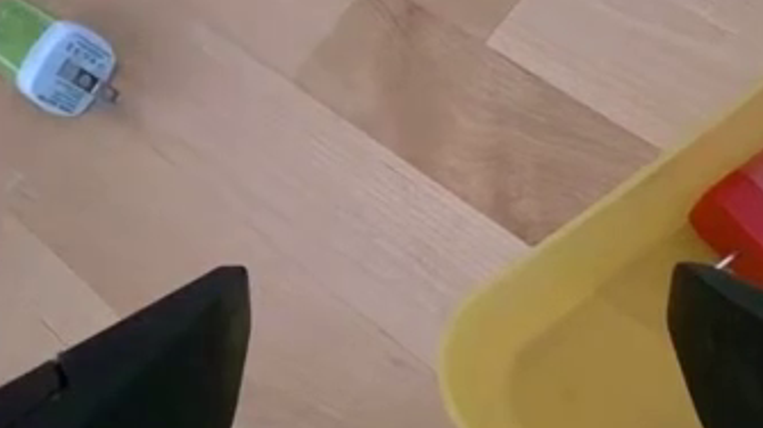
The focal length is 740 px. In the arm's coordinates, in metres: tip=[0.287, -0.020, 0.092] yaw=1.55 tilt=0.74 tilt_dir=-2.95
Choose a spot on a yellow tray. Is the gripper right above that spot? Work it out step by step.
Yellow tray: pixel (588, 333)
Going straight down, the gripper lands at: (511, 375)
Offset right in the image ≈ 0.022 m
Offset up in the image ≈ 0.011 m
Image right, in the arm's axes = (cos(yaw), sin(yaw)) = (cos(1.55), sin(1.55)) = (0.021, 1.000)
Image up, in the arm's axes = (-sin(yaw), cos(yaw)) = (-1.000, 0.021)
Move = offset right × image right + offset up × image up = 0.022 × (0.021, 1.000) + 0.011 × (-1.000, 0.021) = (-0.011, 0.022) m
New position = tip + move = (0.287, -0.020) + (-0.011, 0.022) = (0.276, 0.002) m
Distance to move = √((-0.011)² + 0.022²) = 0.025 m
Lined up (within 0.02 m)? 0.025 ≥ 0.02, so no
